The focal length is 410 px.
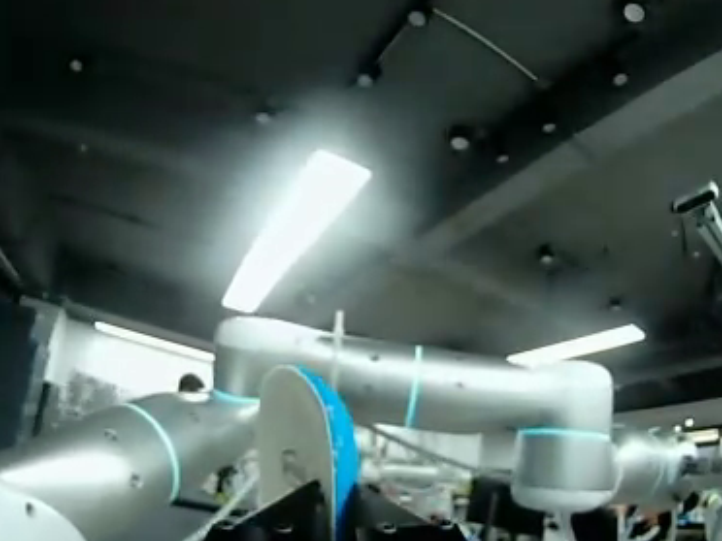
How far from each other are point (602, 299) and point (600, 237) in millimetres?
919

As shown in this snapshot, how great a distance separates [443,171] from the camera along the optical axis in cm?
237.3

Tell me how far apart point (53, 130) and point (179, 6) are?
140.2cm

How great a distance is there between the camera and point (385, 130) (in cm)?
218.1

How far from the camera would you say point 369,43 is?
172.8 cm

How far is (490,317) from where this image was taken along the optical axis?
3707 mm

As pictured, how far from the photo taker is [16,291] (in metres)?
3.711

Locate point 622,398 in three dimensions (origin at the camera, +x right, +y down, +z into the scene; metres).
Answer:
(3.808, 1.651, 4.847)

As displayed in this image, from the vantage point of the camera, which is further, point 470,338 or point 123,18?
point 470,338

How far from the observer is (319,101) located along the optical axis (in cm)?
205.0

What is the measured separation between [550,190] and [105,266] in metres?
3.978

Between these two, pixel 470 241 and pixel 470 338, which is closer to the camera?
pixel 470 241

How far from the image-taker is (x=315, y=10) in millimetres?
1592

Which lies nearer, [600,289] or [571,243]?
[571,243]

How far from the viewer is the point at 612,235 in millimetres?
2508

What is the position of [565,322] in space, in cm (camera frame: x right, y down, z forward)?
(198.8, 43.6, 361.3)

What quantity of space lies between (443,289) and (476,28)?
222.4cm
